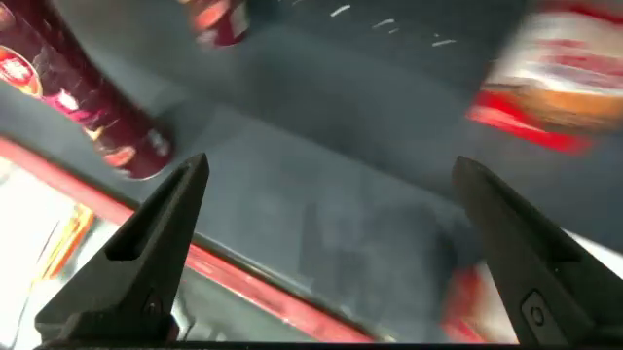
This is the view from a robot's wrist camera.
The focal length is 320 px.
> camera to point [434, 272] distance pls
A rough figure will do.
I'd say 29 cm.
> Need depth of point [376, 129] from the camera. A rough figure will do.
Point [376, 129] sits about 36 cm away.
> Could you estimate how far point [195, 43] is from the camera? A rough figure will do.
About 44 cm from the camera.
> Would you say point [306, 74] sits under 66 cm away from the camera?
yes
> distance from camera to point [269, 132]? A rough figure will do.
I'd estimate 36 cm.
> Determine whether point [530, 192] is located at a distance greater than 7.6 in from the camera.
yes
